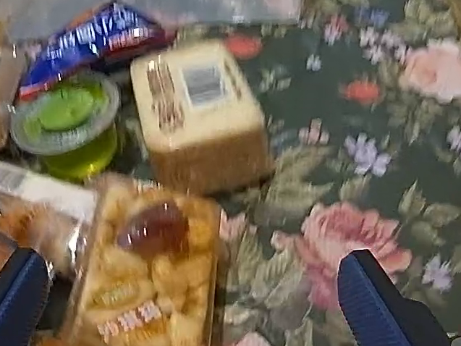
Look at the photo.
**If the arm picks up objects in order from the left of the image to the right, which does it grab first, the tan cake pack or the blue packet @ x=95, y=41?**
the blue packet

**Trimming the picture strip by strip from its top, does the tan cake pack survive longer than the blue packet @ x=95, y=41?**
yes

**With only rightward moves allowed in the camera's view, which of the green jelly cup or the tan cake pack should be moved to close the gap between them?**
the green jelly cup

